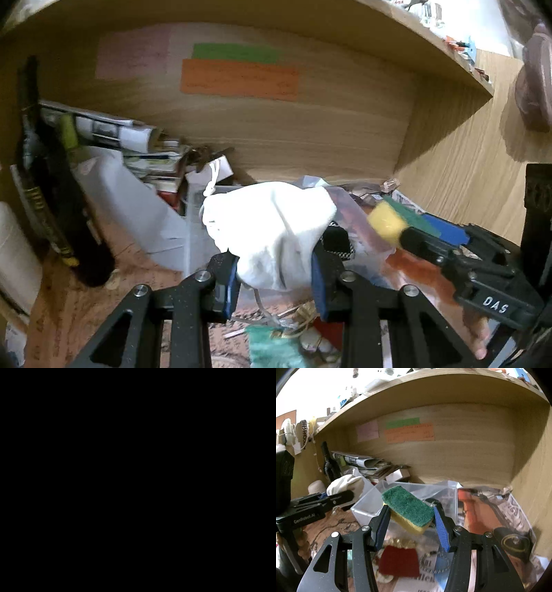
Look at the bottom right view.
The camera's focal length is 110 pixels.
Prompt: Along the viewing direction, how far away is the sponge near column 408, row 506, in mm? Just the number.
Response: 117

Prompt: The red cloth near column 398, row 561 is it farther from camera than the bin near column 367, row 507? (yes/no)
Response: no

Prompt: In terms of depth, which comes first from the camera: the surface at column 399, row 419 or the pouch near column 345, row 483?
Response: pouch near column 345, row 483

Prompt: Calculate the distance from the red cloth near column 398, row 561 to the sponge near column 408, row 506. (in mm) Just the number.
Response: 138

Prompt: How far is the surface at column 475, row 468 from me, looking through this camera, in mm? Just the number.
Response: 335

Prompt: Not the pixel distance, the real one: how far is the bin near column 367, row 507 from the pouch near column 345, row 483, in mm? Just the number.
Response: 169

Prompt: Is the surface at column 457, row 441 in excess of 400 mm from the lens? (yes/no)
Response: no

Prompt: distance from camera to the surface at column 403, row 403, in mm? Just the number.
Response: 247

